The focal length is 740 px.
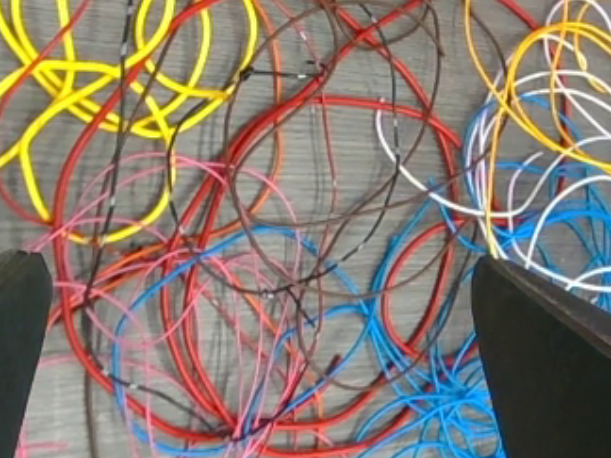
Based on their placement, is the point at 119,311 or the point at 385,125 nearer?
the point at 119,311

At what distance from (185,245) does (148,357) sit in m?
0.046

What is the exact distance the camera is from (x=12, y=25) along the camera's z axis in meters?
0.256

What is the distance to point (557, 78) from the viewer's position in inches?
15.50

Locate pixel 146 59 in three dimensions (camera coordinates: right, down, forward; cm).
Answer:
(-5.6, -6.0, 25.5)

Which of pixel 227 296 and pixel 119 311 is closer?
pixel 119 311

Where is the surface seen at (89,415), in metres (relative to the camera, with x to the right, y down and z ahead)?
(-0.081, 0.070, 0.279)

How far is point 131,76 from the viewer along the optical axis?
0.825 feet

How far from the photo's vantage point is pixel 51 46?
246mm

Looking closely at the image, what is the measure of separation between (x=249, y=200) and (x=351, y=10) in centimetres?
9.9

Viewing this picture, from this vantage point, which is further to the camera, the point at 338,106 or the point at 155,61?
the point at 338,106

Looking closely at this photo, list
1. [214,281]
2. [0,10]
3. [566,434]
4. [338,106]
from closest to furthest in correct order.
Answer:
[566,434]
[0,10]
[214,281]
[338,106]

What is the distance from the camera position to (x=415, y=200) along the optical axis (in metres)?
0.335

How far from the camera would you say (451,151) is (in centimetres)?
36.4

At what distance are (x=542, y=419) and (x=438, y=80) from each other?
0.838ft

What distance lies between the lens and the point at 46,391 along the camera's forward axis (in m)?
0.271

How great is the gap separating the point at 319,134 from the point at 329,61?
0.108 ft

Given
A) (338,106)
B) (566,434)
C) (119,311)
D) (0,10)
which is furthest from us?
(338,106)

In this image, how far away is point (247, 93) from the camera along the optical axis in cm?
30.6

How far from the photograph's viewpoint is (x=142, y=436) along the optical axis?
27.9cm

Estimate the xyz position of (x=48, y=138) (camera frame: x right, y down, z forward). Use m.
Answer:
(-0.094, -0.033, 0.265)

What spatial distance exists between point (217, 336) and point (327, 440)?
7.1 cm

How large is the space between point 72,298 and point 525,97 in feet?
0.807
